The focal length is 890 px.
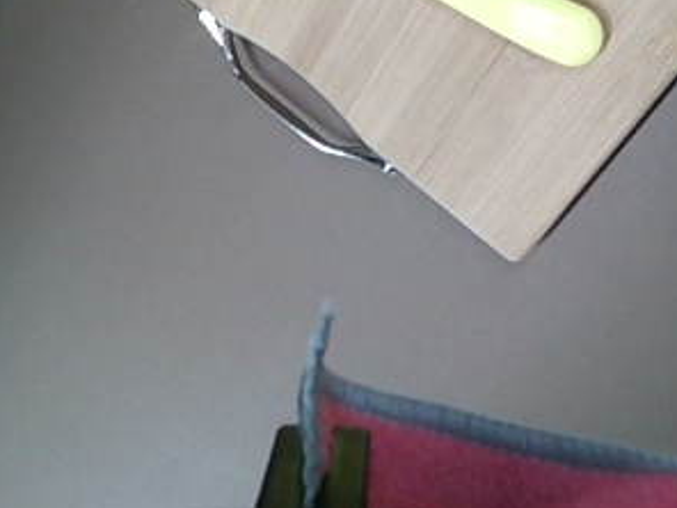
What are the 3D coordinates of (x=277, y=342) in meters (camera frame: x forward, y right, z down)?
(0.435, -0.029, 0.041)

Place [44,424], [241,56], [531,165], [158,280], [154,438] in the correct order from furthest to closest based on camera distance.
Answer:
[44,424] → [154,438] → [158,280] → [241,56] → [531,165]

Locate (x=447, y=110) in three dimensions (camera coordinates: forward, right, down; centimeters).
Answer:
(33.9, 4.2, -5.6)

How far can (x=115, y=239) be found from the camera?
0.463m

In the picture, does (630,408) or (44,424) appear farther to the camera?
(44,424)

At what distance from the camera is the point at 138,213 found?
0.449 m

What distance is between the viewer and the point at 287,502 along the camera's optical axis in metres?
0.137

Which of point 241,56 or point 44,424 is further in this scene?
point 44,424

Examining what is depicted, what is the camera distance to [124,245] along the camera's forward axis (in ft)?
1.515

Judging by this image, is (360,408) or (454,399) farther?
(454,399)

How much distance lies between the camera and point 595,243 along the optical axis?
13.44 inches

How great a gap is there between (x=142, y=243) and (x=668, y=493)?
0.332m

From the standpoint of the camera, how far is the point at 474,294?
14.77 inches

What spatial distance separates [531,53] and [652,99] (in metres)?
0.046

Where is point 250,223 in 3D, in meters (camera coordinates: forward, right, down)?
(0.417, -0.041, -0.015)

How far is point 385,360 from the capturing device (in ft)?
1.345

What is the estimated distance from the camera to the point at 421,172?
1.166 feet

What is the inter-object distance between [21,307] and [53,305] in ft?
0.087

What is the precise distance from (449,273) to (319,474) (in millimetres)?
238

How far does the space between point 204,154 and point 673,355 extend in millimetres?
223

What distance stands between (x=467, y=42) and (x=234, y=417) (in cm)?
23.9

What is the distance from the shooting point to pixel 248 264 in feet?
1.400

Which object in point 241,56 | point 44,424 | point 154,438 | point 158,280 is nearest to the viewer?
point 241,56
